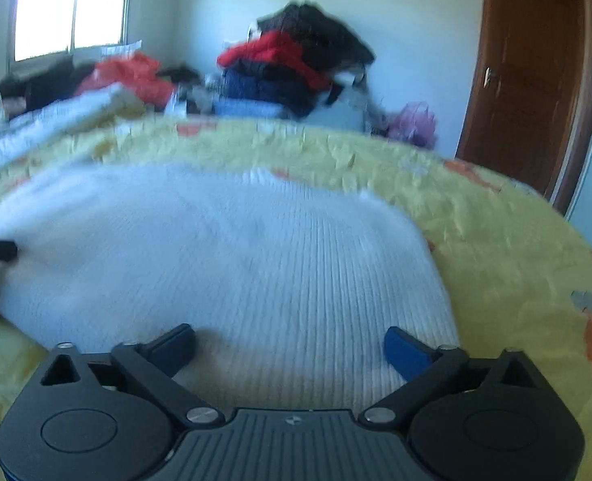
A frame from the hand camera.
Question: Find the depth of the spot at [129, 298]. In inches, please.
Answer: 5.9 in

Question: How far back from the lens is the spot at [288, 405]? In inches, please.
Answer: 4.0 in

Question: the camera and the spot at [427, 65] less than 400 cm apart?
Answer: Yep

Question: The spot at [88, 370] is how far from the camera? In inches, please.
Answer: 2.4 in

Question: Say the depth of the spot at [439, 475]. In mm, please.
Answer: 36 mm

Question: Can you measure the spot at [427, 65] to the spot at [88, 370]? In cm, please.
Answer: 232.7 cm

